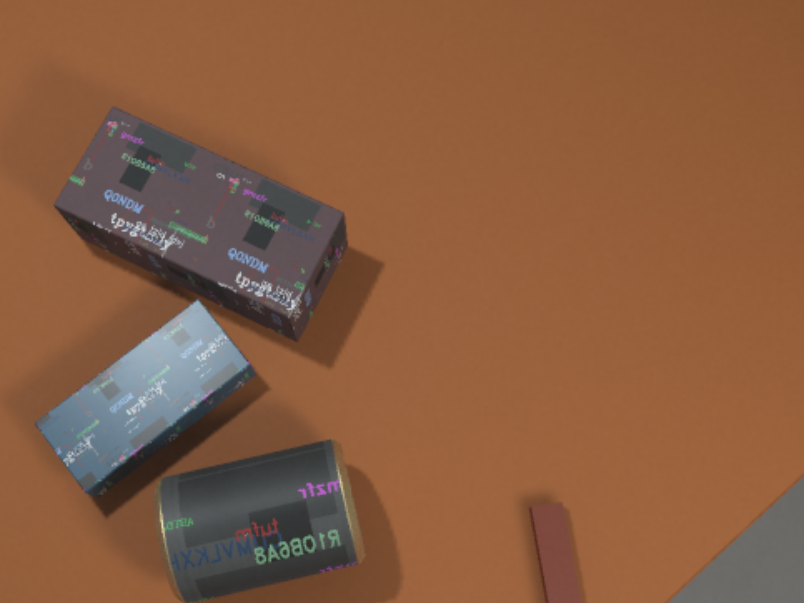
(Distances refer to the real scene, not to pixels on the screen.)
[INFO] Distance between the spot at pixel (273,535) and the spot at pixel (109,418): 0.132 m
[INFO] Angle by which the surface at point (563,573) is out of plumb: 90°
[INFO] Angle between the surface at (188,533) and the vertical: 87°
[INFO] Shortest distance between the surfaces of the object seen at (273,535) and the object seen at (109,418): 0.023 m
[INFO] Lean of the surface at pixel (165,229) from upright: 90°
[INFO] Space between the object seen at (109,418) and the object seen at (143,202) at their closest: 0.007 m
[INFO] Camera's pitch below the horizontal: 75°
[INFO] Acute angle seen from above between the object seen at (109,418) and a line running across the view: 39°
